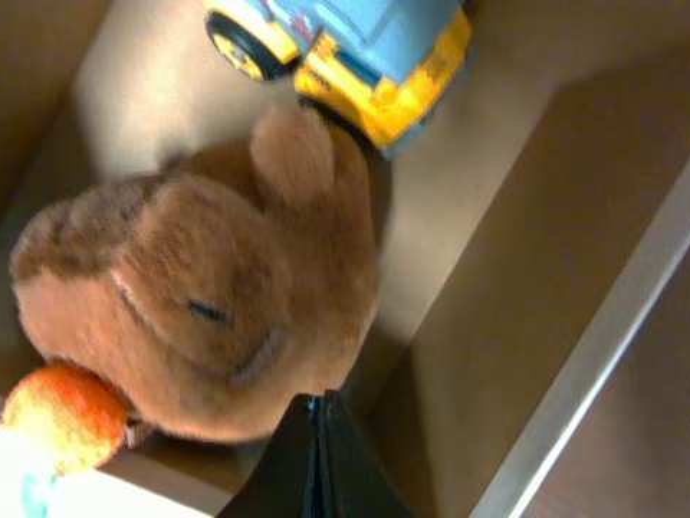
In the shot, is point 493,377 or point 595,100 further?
point 595,100

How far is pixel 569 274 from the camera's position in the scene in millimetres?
149

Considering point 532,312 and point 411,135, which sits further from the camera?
point 411,135

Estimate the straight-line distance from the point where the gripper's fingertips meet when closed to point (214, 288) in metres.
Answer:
0.04

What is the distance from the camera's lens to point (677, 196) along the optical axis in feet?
0.42

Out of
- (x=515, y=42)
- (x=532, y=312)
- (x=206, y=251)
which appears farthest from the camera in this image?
(x=515, y=42)

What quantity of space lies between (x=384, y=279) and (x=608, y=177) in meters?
0.10

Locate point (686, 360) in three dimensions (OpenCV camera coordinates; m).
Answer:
(0.179, 0.053, 0.256)

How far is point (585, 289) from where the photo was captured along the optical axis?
0.455ft

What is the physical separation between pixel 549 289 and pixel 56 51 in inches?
7.25

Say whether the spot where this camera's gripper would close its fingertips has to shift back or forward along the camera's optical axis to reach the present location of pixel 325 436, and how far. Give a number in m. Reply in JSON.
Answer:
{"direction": "back", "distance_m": 0.018}

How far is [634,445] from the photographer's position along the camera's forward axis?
10.15 inches

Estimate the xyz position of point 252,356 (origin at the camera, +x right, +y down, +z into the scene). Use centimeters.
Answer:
(-2.3, 2.4, 11.6)

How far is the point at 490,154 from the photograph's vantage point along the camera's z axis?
0.22m

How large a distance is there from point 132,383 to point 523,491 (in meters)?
0.10

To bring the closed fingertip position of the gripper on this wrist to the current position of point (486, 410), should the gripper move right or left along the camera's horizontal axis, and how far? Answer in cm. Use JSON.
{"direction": "right", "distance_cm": 5.1}

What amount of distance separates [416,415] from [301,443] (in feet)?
0.41

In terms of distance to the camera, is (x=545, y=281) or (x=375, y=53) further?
(x=545, y=281)

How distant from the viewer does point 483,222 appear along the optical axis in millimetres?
217

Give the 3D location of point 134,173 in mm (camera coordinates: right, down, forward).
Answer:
(-88, -36, 188)

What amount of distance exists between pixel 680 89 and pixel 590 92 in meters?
0.05

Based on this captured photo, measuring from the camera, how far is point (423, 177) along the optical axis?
21.2cm

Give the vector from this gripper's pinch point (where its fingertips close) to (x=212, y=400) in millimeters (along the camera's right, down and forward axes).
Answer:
(-25, 0, 15)

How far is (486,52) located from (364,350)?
0.473 feet

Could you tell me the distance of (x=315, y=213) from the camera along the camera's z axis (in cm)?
13.6

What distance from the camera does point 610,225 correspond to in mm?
143

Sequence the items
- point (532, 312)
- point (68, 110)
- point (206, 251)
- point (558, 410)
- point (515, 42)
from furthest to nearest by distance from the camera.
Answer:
point (515, 42)
point (68, 110)
point (532, 312)
point (558, 410)
point (206, 251)
